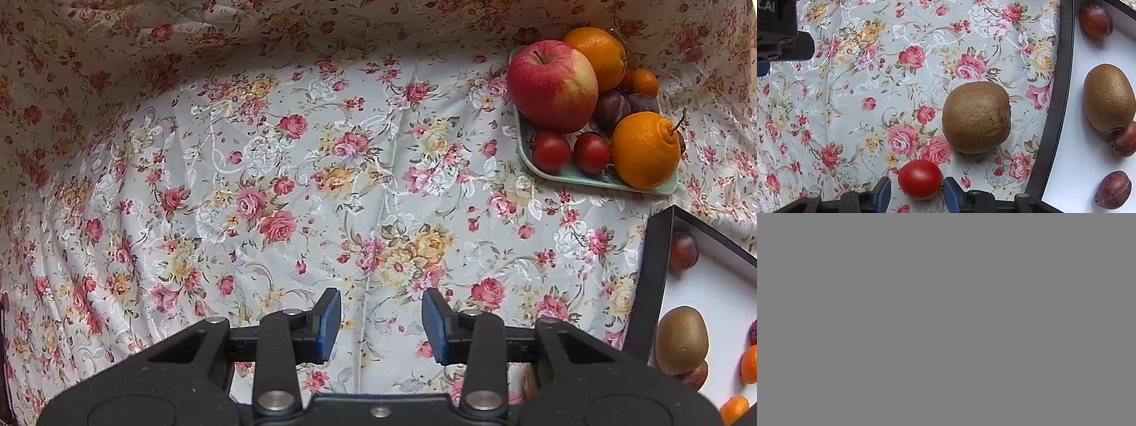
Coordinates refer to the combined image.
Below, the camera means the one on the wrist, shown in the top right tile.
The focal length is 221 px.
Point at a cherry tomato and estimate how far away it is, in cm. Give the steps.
Location: (920, 179)
Edges: (910, 197), (929, 160)
Span in the image = √((929 − 910)² + (197 − 160)²) = 42 px
Real span ≈ 3.3 cm
Depth = focal length × real span ÷ span in the image = 221 × 3.3 ÷ 42 = 17.4 cm
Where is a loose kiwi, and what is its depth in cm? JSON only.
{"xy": [977, 117], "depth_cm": 14.5}
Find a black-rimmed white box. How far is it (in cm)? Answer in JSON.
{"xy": [1050, 124], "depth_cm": 15.7}
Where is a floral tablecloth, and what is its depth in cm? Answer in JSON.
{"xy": [858, 59], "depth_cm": 21.1}
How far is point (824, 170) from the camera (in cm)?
21.4
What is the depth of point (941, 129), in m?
0.192
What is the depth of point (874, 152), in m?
0.203
